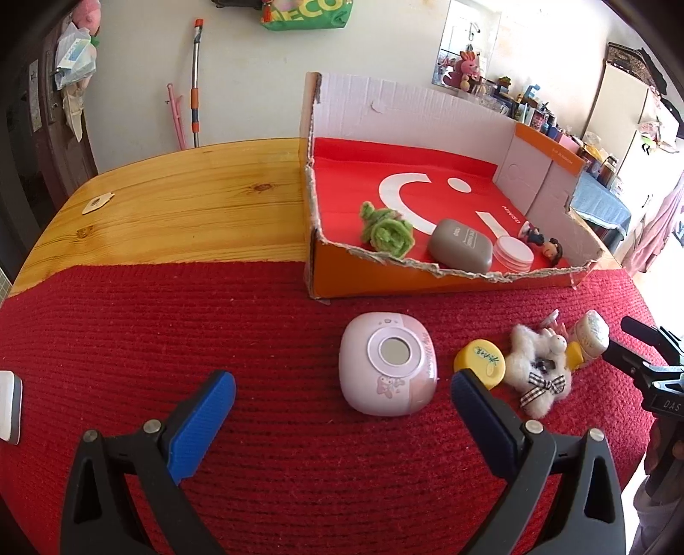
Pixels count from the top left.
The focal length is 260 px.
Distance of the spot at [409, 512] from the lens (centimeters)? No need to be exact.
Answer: It's roughly 9 centimeters from the lens.
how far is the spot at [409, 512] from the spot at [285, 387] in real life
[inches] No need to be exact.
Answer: ~3 inches
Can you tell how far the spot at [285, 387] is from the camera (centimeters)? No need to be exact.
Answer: Maybe 12 centimeters.
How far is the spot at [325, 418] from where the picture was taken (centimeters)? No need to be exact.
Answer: Depth: 11 centimeters.
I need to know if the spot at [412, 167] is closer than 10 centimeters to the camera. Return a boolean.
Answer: false
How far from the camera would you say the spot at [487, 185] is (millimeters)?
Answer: I'd estimate 304 millimeters.
